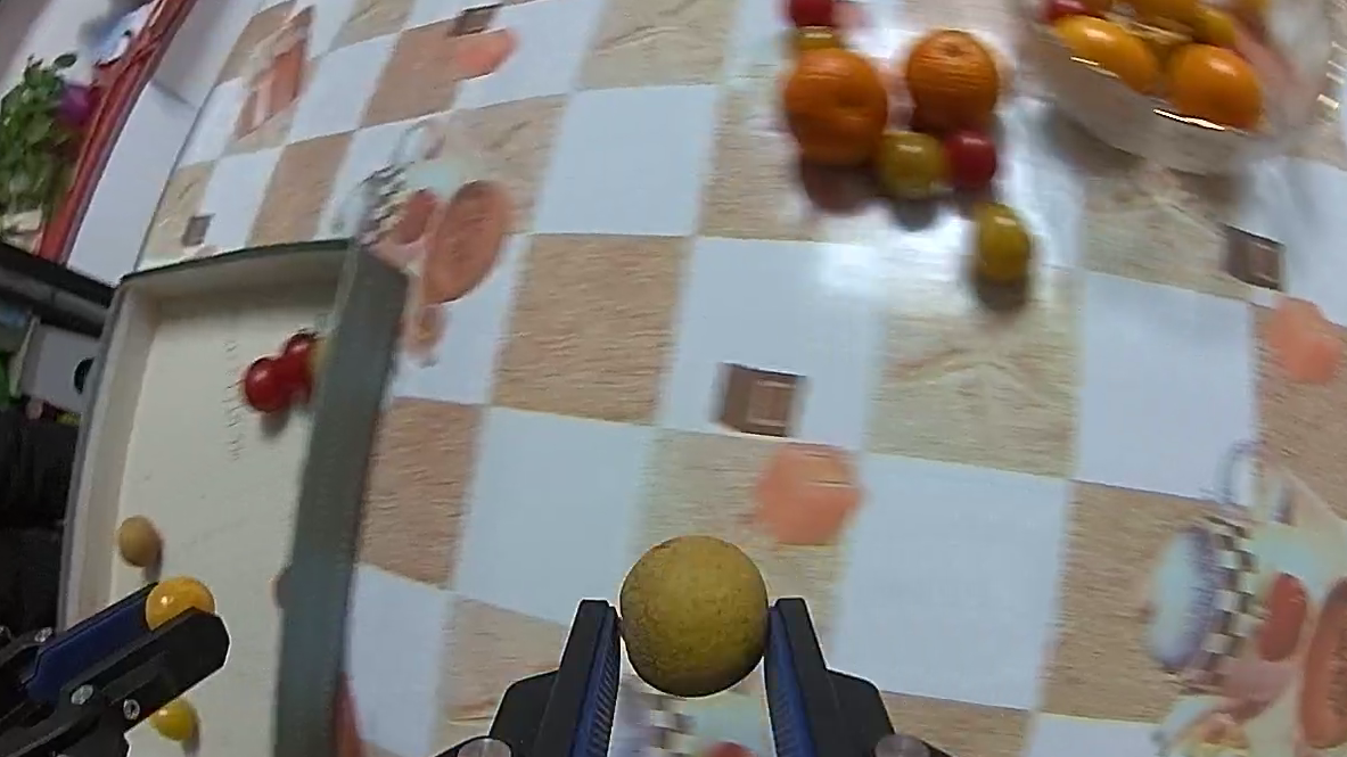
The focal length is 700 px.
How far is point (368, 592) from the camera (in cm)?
23.7
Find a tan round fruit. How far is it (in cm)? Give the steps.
Position in the image: (695, 597)
Edges: (683, 536), (706, 695)
Size in pixels = √((706 - 683)² + (695 - 536)²) = 161 px
True size ≈ 2.7 cm
Distance from the camera = focal length · true size / size in pixels = 700 · 2.7 / 161 = 11.7 cm
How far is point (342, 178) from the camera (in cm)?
28.8
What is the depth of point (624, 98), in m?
0.244
